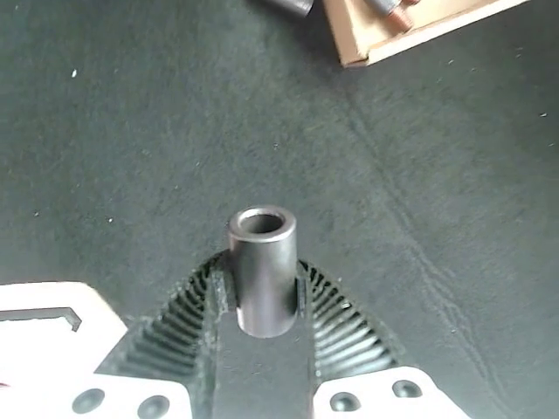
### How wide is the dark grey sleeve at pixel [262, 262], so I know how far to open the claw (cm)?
2.0

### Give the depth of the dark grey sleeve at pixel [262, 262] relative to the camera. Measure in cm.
11.4

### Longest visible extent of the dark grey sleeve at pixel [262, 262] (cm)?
4.2

